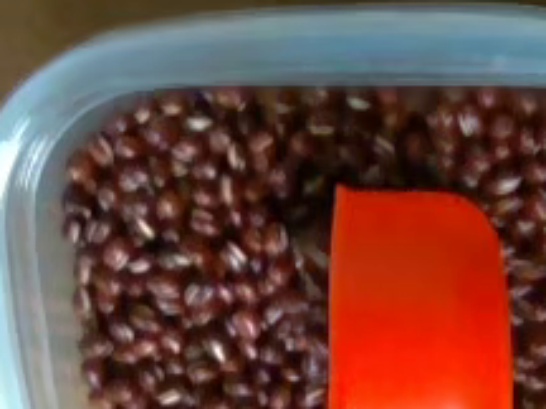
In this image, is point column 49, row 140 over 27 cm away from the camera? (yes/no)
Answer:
no
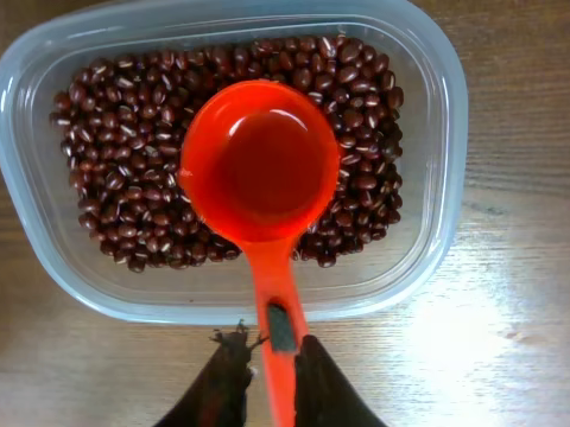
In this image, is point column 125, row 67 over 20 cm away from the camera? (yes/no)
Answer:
no
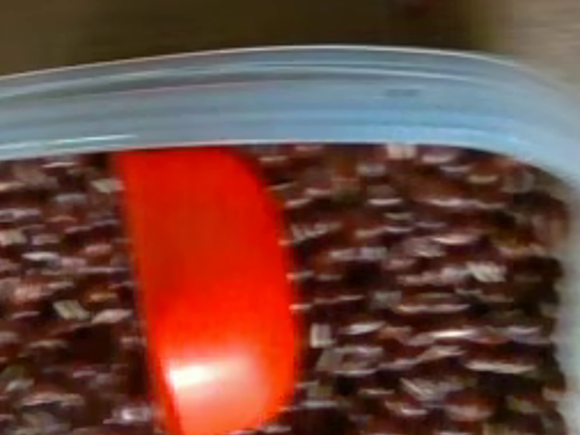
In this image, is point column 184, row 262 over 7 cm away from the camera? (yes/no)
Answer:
yes
